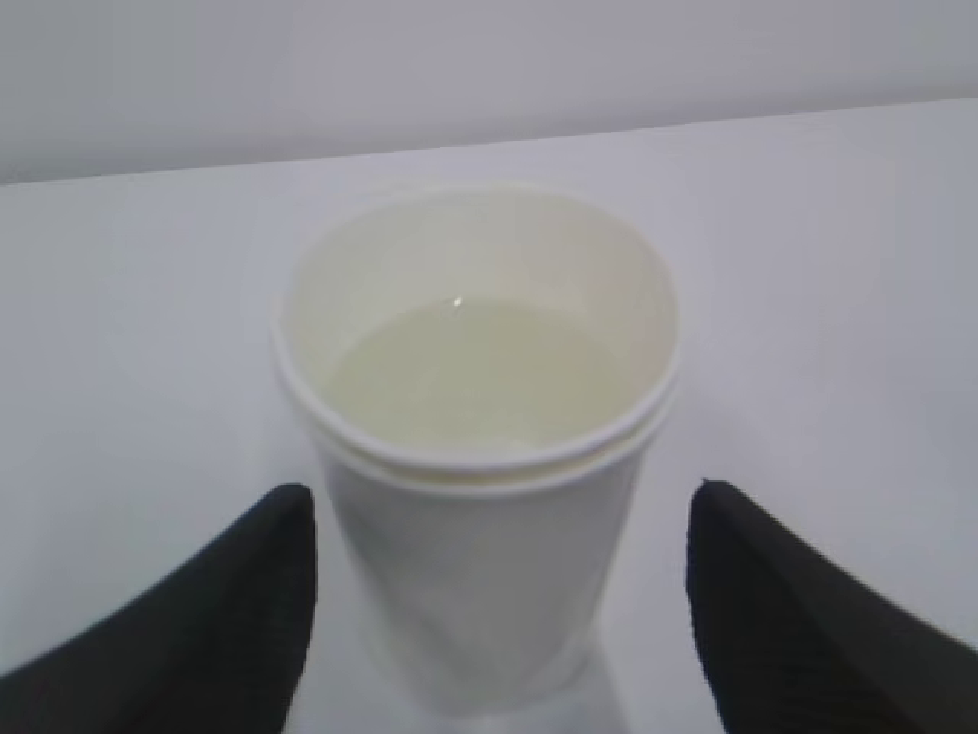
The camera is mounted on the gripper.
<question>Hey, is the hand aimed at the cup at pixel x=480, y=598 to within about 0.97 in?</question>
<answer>no</answer>
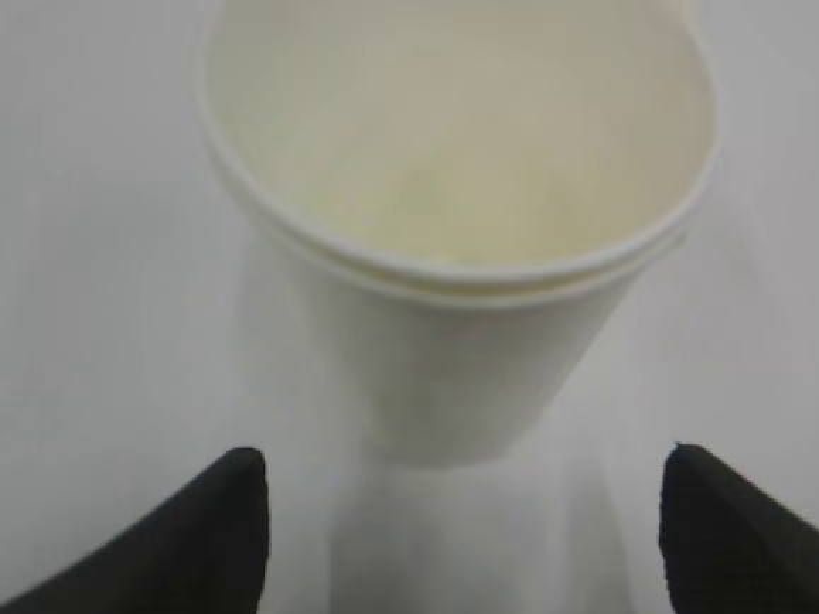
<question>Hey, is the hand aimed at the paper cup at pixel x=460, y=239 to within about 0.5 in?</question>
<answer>no</answer>
